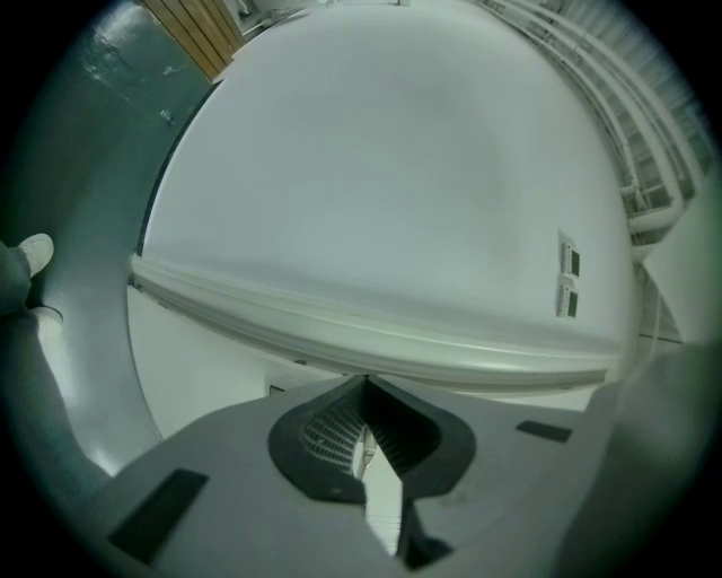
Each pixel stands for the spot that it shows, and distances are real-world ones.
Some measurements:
(1) Determine the distance from the spot at (413, 367) to the spot at (282, 381). No need to be exact.
Solution: 258 millimetres
(2) Check: the spot at (411, 146) nearer than 100 millimetres to camera? Return a boolean.
Solution: False
(3) What is the distance between the camera and the spot at (413, 367)? No need to be exact.
Solution: 302 millimetres
(4) What is the Euclidean distance between the spot at (472, 294) and the spot at (256, 377)? No need to be exact.
Solution: 477 millimetres
(5) In this photo, does the spot at (282, 381) lie less than 200 millimetres from the point the shot was taken from? Return a boolean.
Solution: False
(6) What distance separates the spot at (411, 146) from the spot at (432, 165)? No need to be exact.
Solution: 67 millimetres
(7) camera to the spot at (465, 297) distance pls
No need to be exact.
Solution: 308 millimetres
